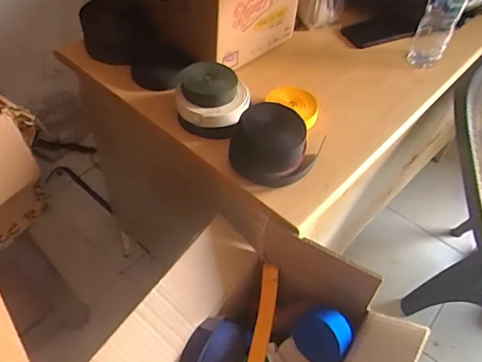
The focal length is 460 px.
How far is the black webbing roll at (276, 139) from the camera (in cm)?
69.5
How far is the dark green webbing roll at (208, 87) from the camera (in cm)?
74.5
